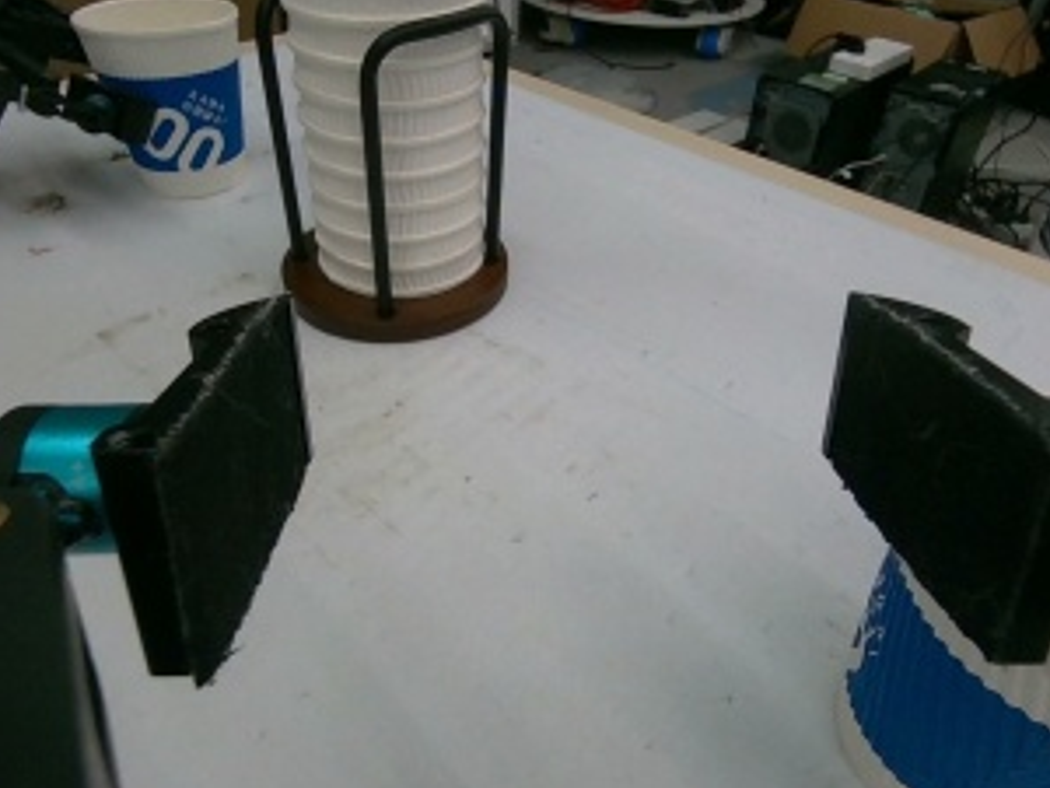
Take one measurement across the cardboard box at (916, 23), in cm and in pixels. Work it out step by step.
Physical size ≈ 66.7 cm
Edges: (799, 10), (1032, 37)
Size in pixels = √((1032 - 799)² + (37 - 10)²) = 235 px
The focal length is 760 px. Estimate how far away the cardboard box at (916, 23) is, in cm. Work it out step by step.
Depth = focal length · physical size / size in pixels = 760 · 66.7 / 235 = 215.7 cm
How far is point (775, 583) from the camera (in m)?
0.239
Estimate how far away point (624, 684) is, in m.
0.212
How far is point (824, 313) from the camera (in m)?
0.359
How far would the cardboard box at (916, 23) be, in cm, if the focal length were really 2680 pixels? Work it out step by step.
Depth = focal length · physical size / size in pixels = 2680 · 66.7 / 235 = 760.7 cm
